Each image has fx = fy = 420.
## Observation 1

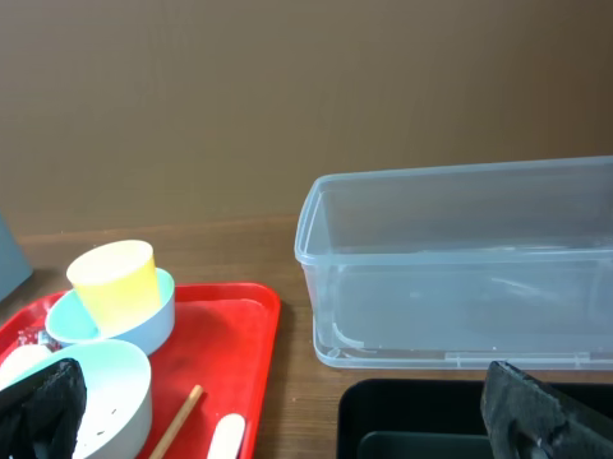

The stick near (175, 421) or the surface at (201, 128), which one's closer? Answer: the stick near (175, 421)
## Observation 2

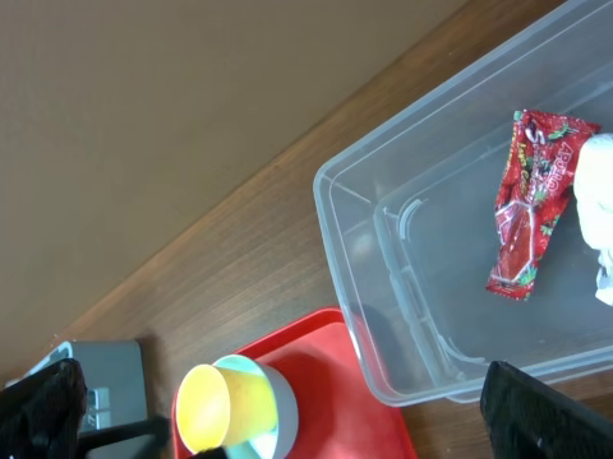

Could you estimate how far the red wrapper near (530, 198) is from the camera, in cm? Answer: ~30.2 cm
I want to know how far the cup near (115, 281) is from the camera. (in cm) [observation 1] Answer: ~33.6 cm
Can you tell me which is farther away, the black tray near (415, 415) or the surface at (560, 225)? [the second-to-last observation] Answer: the surface at (560, 225)
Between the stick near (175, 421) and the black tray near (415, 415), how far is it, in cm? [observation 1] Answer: ~17.0 cm
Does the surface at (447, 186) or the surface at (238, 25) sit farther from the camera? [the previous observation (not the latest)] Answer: the surface at (238, 25)
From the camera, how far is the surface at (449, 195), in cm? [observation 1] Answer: ~45.1 cm
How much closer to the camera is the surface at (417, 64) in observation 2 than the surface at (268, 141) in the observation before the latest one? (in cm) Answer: 16.6 cm
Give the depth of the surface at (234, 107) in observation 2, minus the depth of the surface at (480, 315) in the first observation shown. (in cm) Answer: 11.2 cm
